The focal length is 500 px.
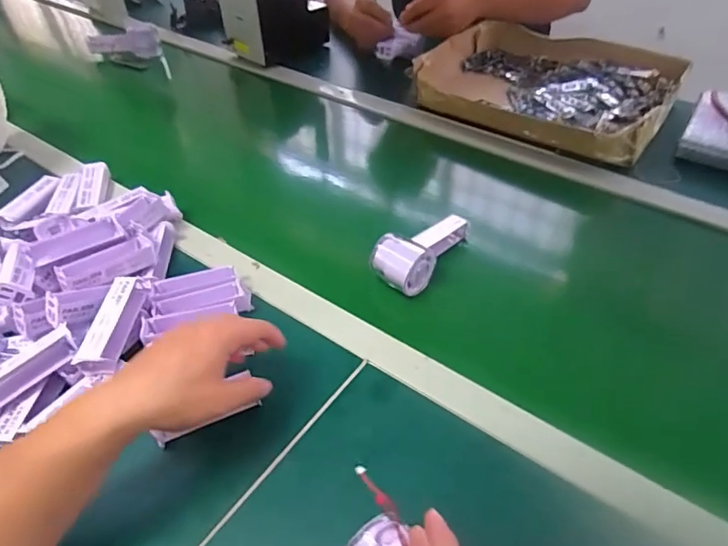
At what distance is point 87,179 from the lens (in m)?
0.731

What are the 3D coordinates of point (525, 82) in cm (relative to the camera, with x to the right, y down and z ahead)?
(30.1, -35.4, 95.5)

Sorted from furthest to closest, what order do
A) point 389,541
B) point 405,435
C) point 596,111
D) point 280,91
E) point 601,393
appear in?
point 280,91
point 601,393
point 596,111
point 405,435
point 389,541

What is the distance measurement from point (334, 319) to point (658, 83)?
708 mm

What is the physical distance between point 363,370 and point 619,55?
795 mm

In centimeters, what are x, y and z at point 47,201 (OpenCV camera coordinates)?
(-44.5, -10.0, 71.8)

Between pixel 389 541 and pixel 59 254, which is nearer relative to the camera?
pixel 389 541

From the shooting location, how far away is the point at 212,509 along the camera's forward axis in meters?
0.439

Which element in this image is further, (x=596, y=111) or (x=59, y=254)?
(x=596, y=111)

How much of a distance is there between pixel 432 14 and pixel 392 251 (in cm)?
57.0

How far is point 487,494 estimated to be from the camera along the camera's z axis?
42.7cm

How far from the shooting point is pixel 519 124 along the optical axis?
0.781 m

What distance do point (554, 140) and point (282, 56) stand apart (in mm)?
577

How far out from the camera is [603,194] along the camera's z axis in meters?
0.747

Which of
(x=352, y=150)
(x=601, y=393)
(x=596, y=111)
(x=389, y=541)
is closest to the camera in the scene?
(x=389, y=541)

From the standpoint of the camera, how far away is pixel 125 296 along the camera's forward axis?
52.4cm

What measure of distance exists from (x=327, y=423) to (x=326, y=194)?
7.449ft

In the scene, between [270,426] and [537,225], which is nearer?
[270,426]

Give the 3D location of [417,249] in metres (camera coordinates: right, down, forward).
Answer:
(0.061, -0.026, 0.579)

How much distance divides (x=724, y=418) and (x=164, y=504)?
0.831m

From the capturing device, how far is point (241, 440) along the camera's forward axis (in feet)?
1.557

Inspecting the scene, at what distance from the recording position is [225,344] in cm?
40.0

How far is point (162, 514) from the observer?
1.429 ft
